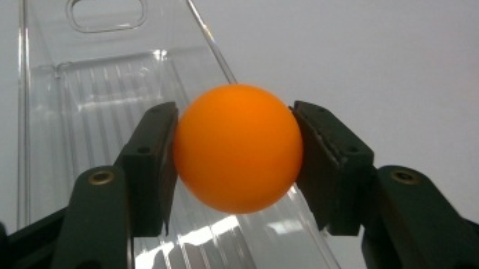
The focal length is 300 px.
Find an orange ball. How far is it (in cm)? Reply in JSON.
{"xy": [236, 141], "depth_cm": 6.8}
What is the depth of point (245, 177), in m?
0.069
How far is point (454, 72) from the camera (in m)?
0.307
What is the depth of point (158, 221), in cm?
7.2
